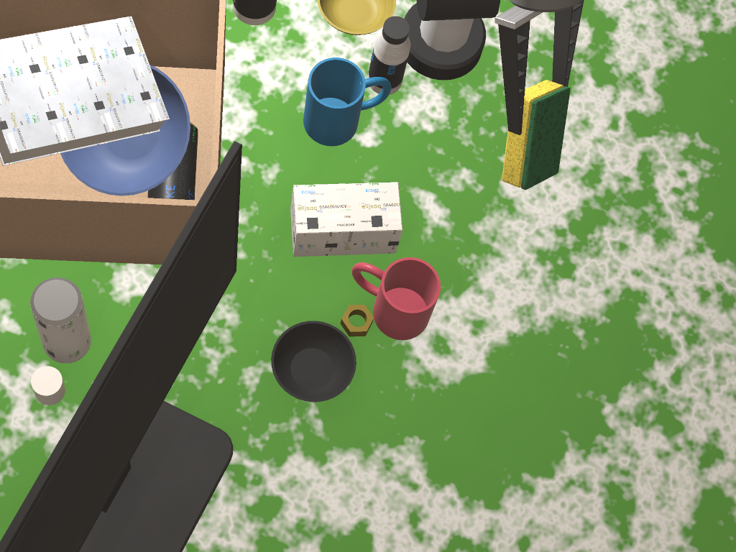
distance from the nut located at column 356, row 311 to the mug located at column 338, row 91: 1 foot.
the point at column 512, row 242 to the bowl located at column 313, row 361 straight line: 1 foot.
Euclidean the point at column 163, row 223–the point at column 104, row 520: 1 foot.
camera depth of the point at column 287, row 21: 6 feet.
